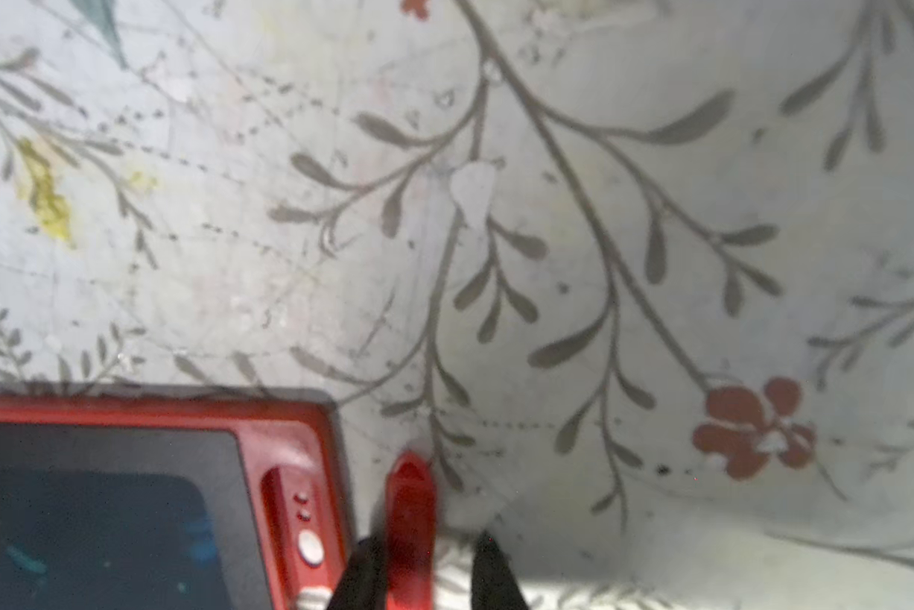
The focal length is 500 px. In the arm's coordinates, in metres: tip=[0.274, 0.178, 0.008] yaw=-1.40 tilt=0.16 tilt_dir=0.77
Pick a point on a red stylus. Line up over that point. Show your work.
Red stylus: pixel (410, 525)
Where the gripper would land: (434, 567)
Error right in the picture ≈ -0.004 m
Error up in the picture ≈ 0.011 m
Picture right, in the arm's axes = (cos(yaw), sin(yaw)) = (cos(-1.40), sin(-1.40)) = (0.170, -0.985)
Picture up, in the arm's axes = (-sin(yaw), cos(yaw)) = (0.985, 0.170)
Move = error right × picture right + error up × picture up = -0.004 × (0.170, -0.985) + 0.011 × (0.985, 0.170) = (0.010, 0.006) m
Target = tip + move = (0.274, 0.178) + (0.010, 0.006) = (0.284, 0.184) m
Length of the move = √(0.010² + 0.006²) = 0.012 m
Already lined up (within 0.02 m)? 0.012 < 0.02, so yes
